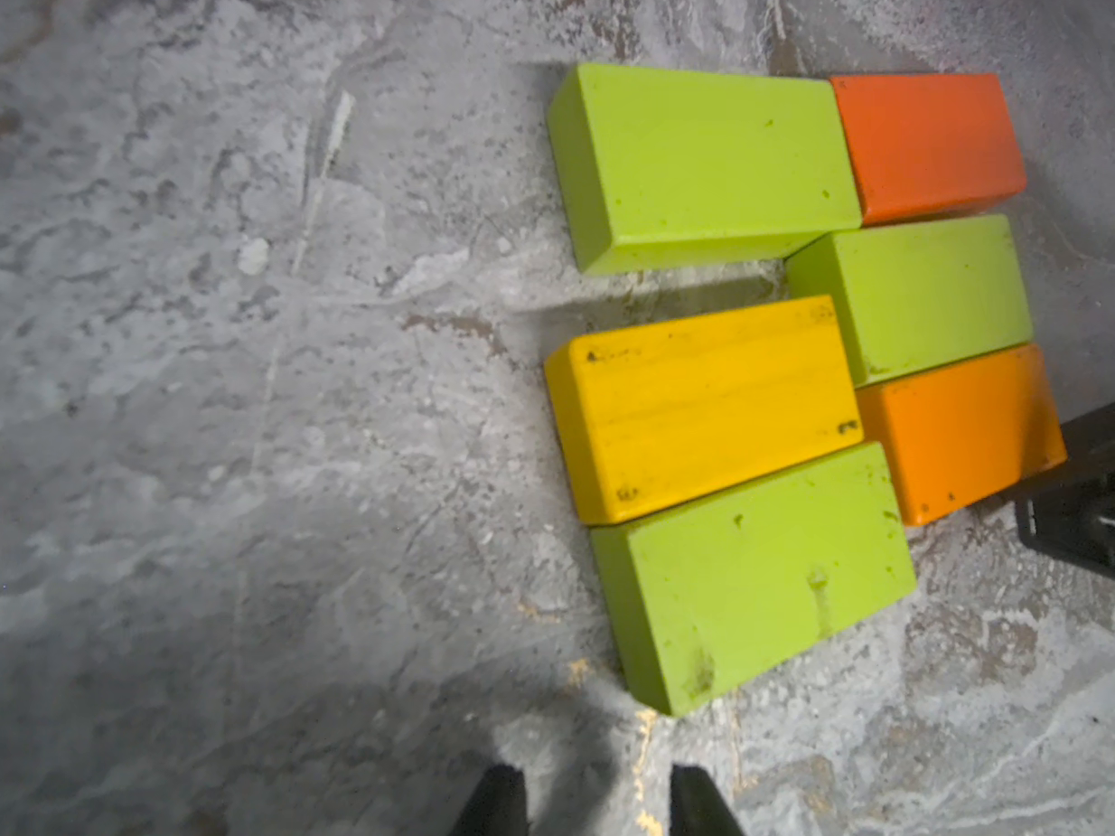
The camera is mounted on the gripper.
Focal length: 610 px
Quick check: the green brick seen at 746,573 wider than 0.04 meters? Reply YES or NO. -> NO
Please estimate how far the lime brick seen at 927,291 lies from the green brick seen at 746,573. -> roughly 0.071 meters
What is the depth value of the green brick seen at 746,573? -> roughly 0.101 meters
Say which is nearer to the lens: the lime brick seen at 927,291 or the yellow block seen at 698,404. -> the yellow block
